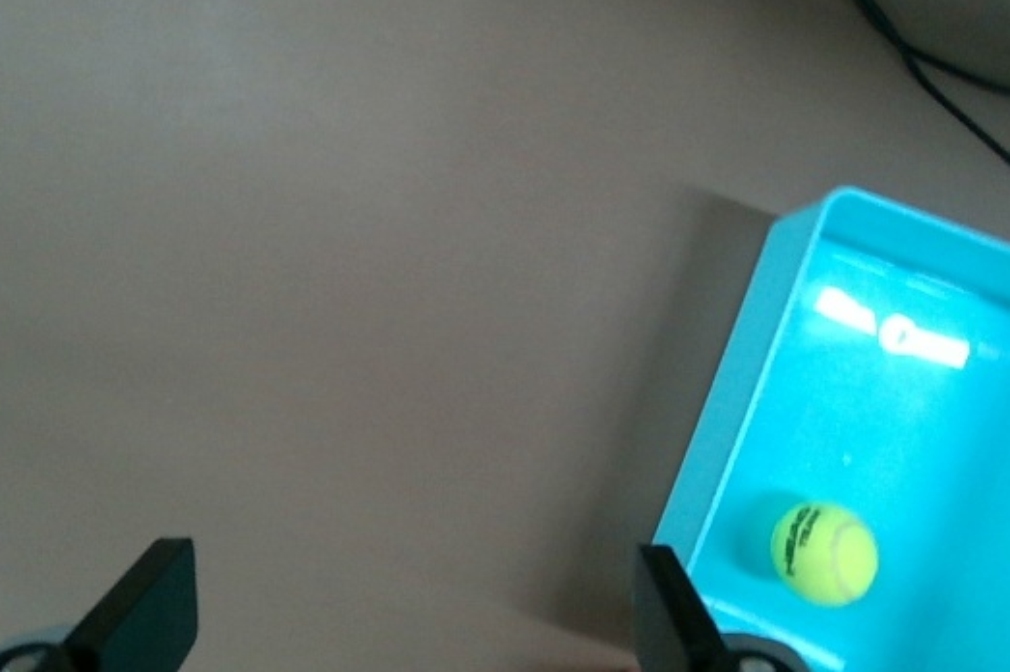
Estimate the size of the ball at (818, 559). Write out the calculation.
Real span ≈ 6.2 cm
Endpoints: (791, 587), (858, 520)
Span in the image = √((858 - 791)² + (587 - 520)²) = 95 px
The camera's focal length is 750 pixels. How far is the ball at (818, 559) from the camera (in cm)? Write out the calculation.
Distance from the camera = focal length × real span / span in the image = 750 × 6.2 / 95 = 48.9 cm
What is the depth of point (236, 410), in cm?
53.6
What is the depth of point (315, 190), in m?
0.530
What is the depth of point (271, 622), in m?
0.542
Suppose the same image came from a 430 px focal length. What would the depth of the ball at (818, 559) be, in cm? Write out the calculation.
Distance from the camera = focal length × real span / span in the image = 430 × 6.2 / 95 = 28.1 cm
